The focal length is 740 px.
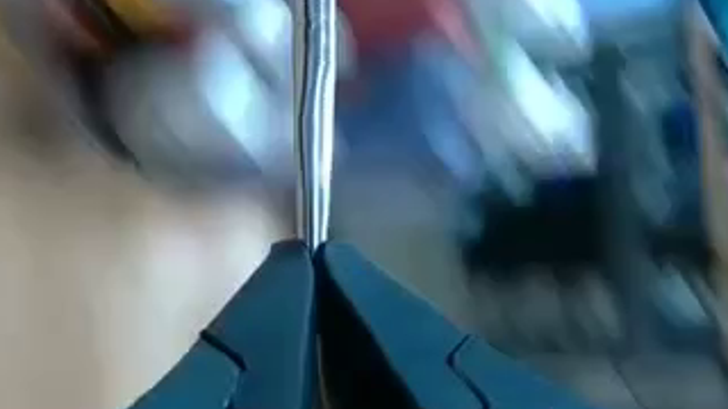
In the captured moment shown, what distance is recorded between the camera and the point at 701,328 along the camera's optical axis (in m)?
2.80

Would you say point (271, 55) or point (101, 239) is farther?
point (101, 239)

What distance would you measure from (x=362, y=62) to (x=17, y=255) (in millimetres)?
150

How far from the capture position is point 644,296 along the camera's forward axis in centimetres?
281.6

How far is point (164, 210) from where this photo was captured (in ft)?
1.09

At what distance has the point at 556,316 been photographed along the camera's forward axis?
2878 mm

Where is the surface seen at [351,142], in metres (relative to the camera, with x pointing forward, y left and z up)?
(0.275, 0.005, 0.023)

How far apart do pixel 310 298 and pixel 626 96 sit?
9.547ft

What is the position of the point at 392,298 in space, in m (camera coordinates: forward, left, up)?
(0.088, -0.003, -0.011)

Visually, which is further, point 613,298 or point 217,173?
point 613,298

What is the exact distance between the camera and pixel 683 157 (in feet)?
9.22

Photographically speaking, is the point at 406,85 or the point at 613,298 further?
the point at 613,298

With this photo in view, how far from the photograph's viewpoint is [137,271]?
315 millimetres

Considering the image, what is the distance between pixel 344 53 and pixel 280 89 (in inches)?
1.95

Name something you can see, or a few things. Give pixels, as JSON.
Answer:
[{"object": "silver ferrule", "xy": [310, 216]}]

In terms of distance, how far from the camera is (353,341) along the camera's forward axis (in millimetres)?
84

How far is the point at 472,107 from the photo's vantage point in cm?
27.3

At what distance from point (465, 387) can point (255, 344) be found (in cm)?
2.0
